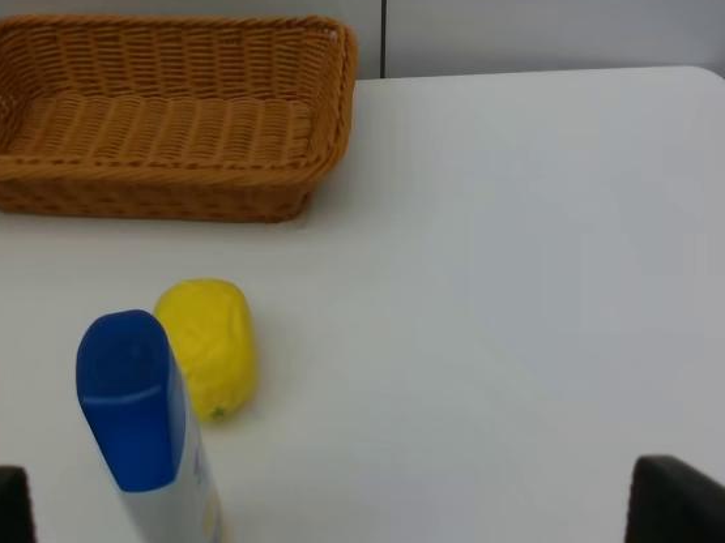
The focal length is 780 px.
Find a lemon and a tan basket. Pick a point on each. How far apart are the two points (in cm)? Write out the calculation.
Lemon: at (204, 315), depth ≈ 42.6 cm
Tan basket: at (190, 119), depth ≈ 64.3 cm
Offset across the image ≈ 16.1 cm
Depth offset = 64.3 - 42.6 = 21.7 cm
Straight-line distance = √(offset across the image² + depth offset²) = √(16.1² + 21.7²) = 27.0 cm
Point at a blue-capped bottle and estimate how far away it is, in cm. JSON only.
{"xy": [131, 384], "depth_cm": 24.8}
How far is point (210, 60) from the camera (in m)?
0.638
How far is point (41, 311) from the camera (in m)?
0.511
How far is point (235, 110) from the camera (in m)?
0.648
